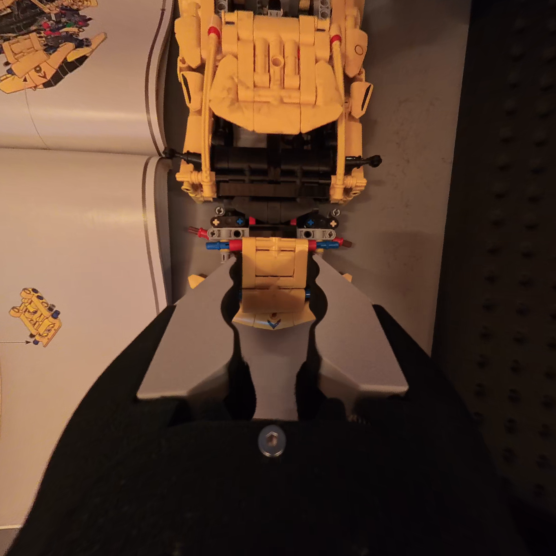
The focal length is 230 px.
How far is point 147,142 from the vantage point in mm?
161

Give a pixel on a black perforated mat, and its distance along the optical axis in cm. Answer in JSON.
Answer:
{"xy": [505, 240], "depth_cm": 17.6}

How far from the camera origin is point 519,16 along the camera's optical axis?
0.181 metres

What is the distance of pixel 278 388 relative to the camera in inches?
7.20

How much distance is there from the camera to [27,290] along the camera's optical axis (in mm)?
156

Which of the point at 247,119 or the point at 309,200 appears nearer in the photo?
the point at 247,119

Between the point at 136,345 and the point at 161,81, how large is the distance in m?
0.184

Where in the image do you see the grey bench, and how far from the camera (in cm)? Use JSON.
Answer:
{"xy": [400, 210], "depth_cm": 19.3}

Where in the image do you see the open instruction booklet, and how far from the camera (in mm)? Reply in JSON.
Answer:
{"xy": [75, 225], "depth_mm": 150}

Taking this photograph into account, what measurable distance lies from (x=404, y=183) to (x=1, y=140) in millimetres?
291

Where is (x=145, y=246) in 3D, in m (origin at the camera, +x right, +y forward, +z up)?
(-0.087, 0.153, 0.020)

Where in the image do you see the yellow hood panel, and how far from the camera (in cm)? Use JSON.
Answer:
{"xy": [274, 270], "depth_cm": 14.6}

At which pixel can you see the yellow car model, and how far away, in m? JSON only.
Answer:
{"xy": [275, 90], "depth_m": 0.119}

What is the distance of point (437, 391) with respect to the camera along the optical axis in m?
0.063

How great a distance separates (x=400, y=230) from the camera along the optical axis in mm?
193

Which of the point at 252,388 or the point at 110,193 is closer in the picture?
the point at 110,193

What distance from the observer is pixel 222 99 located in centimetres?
11.6

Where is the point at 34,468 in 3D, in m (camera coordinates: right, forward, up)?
(-0.173, 0.166, -0.136)

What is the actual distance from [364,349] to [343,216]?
13.9 cm

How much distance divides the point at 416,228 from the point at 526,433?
0.556ft

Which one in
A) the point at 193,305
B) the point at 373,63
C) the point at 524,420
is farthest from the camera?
the point at 373,63

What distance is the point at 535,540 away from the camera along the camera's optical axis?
166mm
